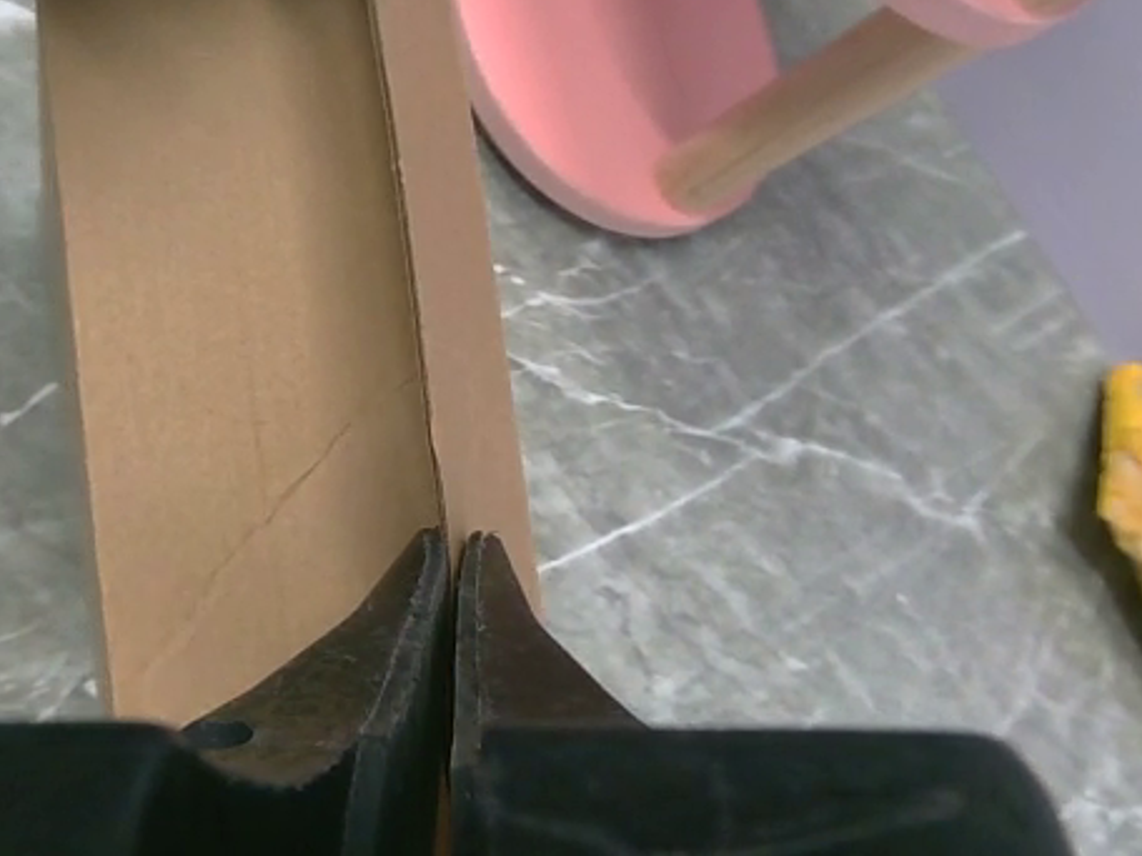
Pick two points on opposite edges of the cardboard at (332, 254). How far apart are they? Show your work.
Physical span ~ 7.7 cm
Edges: (67, 286), (485, 236)
Apparent span = sqrt((485 - 67)**2 + (286 - 236)**2) = 421 px
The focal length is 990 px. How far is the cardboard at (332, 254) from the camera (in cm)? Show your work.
Depth = focal length * physical span / apparent span = 990 * 7.7 / 421 = 18.1 cm
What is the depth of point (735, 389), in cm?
47.8
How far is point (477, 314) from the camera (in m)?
0.189
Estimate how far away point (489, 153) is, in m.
0.431
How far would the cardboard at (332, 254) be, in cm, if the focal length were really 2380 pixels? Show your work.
Depth = focal length * physical span / apparent span = 2380 * 7.7 / 421 = 43.5 cm
